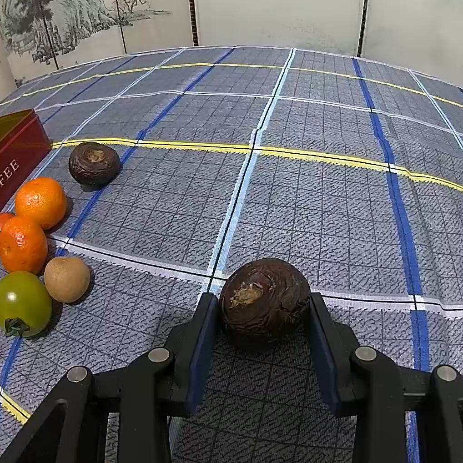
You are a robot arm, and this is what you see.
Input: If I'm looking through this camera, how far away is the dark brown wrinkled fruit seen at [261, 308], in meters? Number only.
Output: 0.101
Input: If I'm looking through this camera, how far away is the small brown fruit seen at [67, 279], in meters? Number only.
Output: 0.117
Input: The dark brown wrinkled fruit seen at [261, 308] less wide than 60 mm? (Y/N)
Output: Y
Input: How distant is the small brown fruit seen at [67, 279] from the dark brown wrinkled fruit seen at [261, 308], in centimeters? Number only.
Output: 10.0
